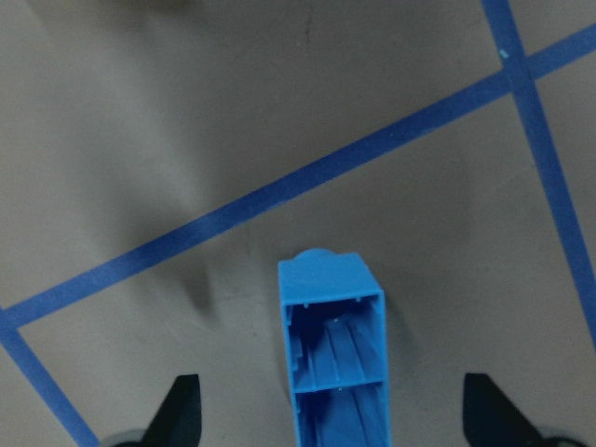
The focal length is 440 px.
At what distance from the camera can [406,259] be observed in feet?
0.633

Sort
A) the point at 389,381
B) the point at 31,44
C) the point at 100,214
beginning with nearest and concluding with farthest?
the point at 31,44 < the point at 100,214 < the point at 389,381

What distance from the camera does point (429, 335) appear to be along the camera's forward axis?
20.4 cm

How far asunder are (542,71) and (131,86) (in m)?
0.163

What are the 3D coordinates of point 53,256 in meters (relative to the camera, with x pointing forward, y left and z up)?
(0.185, 0.107, -0.015)

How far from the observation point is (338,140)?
0.583 ft

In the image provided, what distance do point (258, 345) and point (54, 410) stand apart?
0.102 m

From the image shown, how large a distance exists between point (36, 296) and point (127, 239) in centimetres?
4.8

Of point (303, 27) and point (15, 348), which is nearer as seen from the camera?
point (303, 27)

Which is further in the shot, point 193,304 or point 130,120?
point 193,304

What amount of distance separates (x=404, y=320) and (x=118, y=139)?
0.146m

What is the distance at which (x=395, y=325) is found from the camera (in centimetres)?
20.2

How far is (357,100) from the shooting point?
0.571ft

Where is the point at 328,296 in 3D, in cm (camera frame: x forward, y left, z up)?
(15.2, -0.8, -2.6)

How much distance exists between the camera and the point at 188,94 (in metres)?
0.170

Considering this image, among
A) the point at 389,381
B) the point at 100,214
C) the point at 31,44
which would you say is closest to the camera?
the point at 31,44

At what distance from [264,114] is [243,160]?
0.068 feet

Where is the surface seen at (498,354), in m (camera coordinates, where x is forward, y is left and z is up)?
(0.210, -0.093, -0.064)

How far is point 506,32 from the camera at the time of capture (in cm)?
17.1

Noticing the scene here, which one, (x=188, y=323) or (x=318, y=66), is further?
(x=188, y=323)

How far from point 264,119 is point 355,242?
6.5 cm

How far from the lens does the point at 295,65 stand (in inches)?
6.67

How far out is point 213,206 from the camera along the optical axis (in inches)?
7.21
